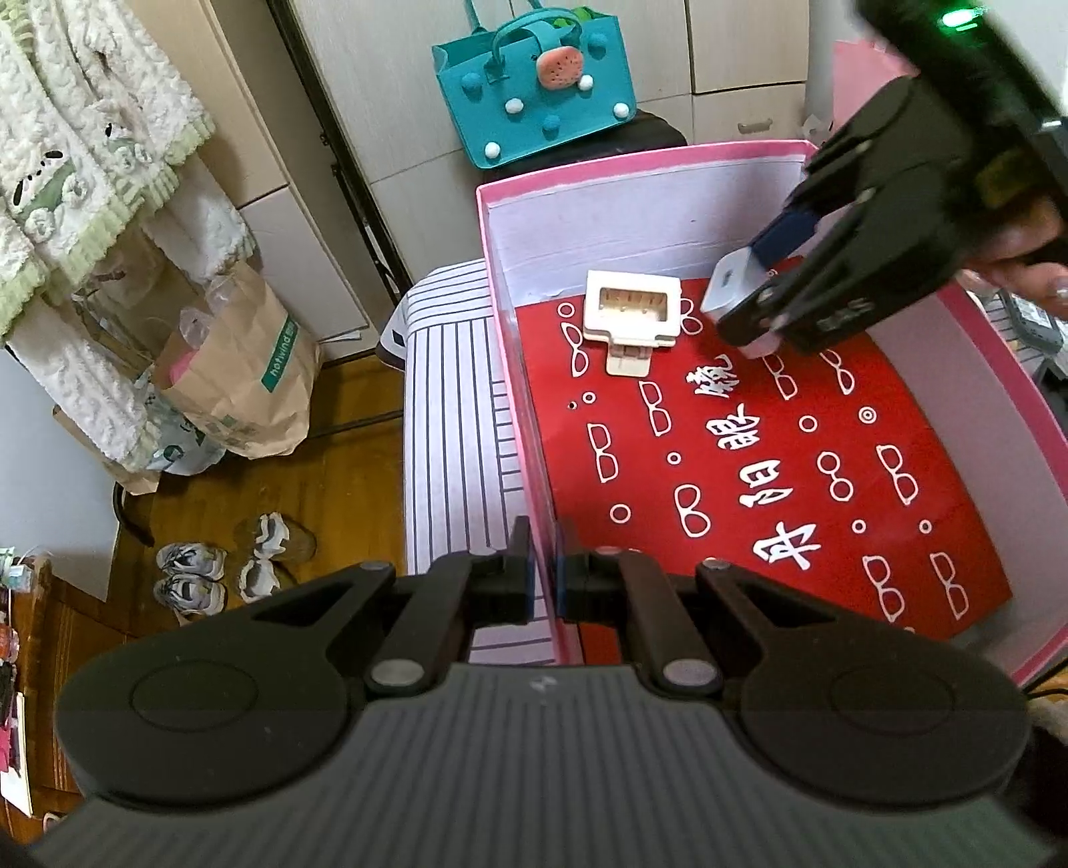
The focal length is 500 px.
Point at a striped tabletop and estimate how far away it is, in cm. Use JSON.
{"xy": [454, 427], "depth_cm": 28.7}
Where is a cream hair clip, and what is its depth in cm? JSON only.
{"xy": [633, 308], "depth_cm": 26.0}
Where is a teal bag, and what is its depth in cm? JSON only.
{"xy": [534, 93], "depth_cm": 64.9}
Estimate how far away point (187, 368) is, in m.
0.720
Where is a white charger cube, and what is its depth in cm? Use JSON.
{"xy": [727, 286], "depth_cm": 22.9}
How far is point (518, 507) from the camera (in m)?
0.253
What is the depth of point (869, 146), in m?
0.152
